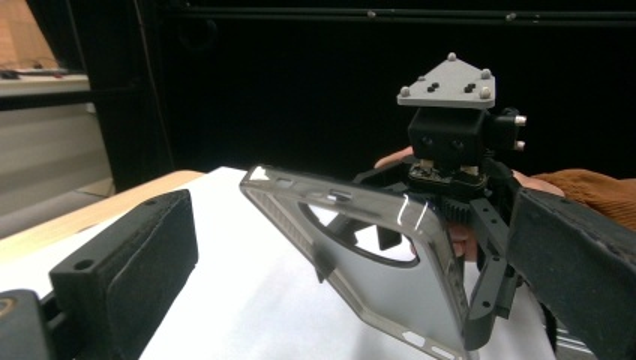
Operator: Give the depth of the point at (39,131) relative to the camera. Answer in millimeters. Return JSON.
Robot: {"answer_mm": 1397}
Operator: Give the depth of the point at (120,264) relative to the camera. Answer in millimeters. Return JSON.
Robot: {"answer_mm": 62}
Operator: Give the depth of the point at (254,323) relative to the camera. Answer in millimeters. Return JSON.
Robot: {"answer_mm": 271}
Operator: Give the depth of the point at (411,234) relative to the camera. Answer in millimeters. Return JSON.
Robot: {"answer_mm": 87}
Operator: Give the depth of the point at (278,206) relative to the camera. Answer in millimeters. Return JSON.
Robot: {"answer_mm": 133}
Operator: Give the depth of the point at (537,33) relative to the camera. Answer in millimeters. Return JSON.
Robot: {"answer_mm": 958}
